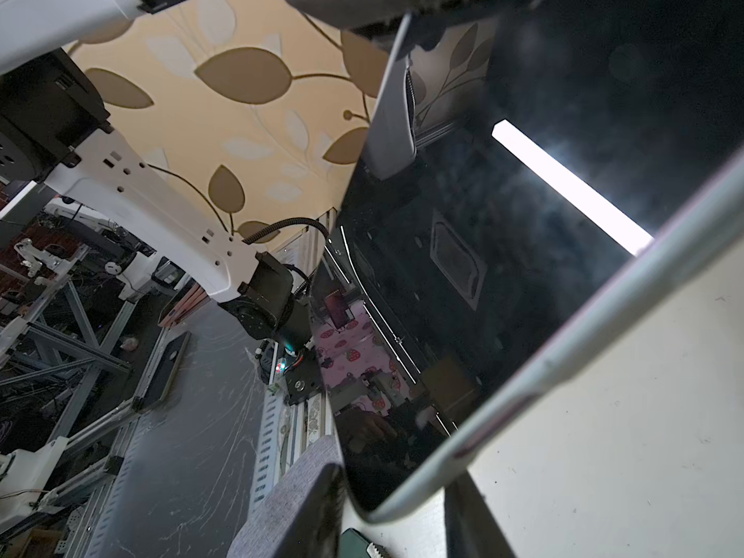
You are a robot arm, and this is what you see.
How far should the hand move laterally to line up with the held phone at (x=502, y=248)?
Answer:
For the held phone at (x=502, y=248): 0.018 meters to the right.
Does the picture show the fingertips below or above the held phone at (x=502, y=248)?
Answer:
The fingertips appear below the held phone at (x=502, y=248) in the picture.
